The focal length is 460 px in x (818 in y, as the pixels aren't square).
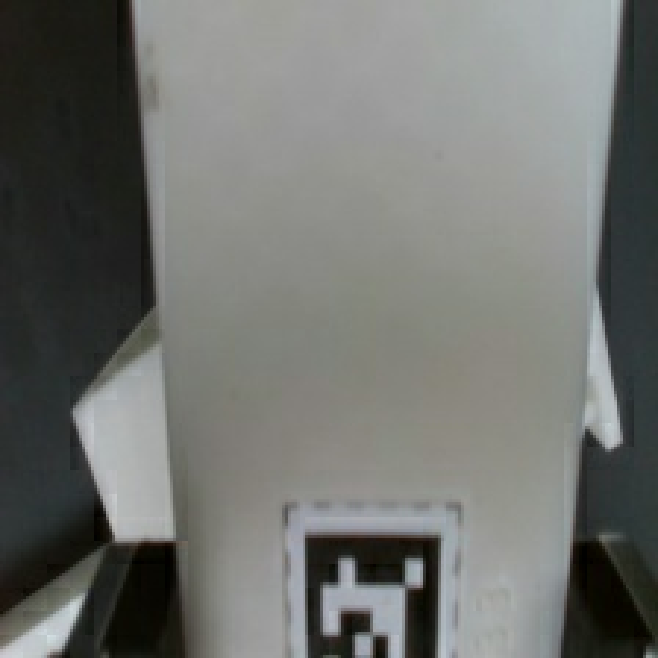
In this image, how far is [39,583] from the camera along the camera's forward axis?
0.853 feet

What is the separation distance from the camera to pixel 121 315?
0.24m

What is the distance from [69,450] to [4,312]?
0.05 meters

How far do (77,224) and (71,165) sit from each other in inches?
0.65

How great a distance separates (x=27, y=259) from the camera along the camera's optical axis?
0.24 meters

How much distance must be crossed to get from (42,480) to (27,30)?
0.13 metres

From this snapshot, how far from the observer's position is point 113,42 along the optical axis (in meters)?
0.22

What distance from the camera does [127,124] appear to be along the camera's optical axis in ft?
0.75

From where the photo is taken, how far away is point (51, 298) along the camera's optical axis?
0.24 metres

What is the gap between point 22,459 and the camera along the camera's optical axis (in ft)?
0.82

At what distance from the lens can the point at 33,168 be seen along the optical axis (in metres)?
0.23

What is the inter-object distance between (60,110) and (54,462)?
4.14 inches

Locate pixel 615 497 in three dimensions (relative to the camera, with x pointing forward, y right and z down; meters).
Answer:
(0.265, 0.160, 0.056)

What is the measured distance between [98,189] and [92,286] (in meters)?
0.03

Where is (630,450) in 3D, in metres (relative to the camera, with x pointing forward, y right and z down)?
(0.262, 0.167, 0.040)

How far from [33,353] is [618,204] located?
12.15 inches

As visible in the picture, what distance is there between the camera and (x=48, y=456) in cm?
25.1

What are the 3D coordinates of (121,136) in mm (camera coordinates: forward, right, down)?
(230, -104, -52)
